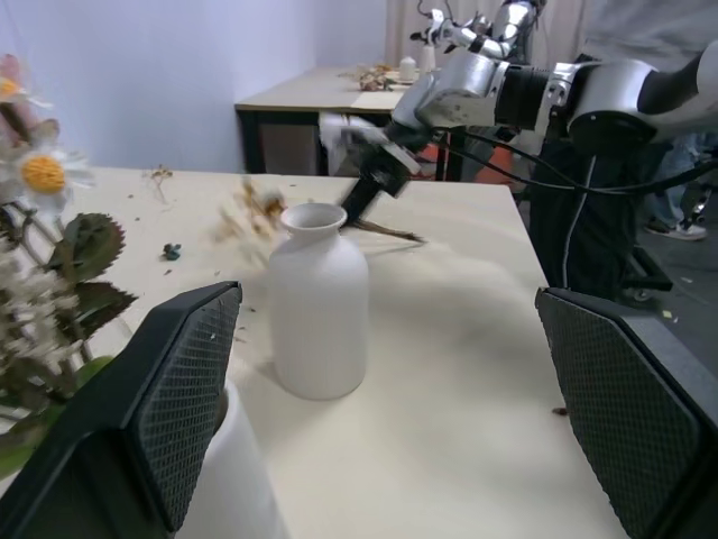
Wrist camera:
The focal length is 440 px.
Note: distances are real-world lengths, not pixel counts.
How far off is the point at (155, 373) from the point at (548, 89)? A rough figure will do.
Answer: Estimated: 0.41 m.
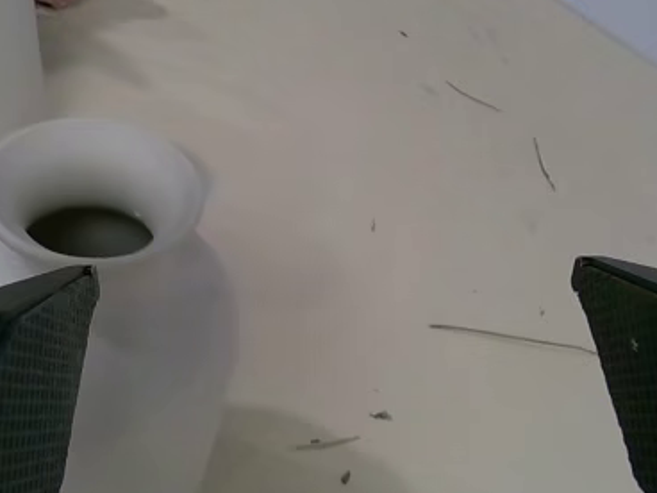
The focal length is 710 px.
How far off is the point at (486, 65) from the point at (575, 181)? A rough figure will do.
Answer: Estimated: 0.14 m.
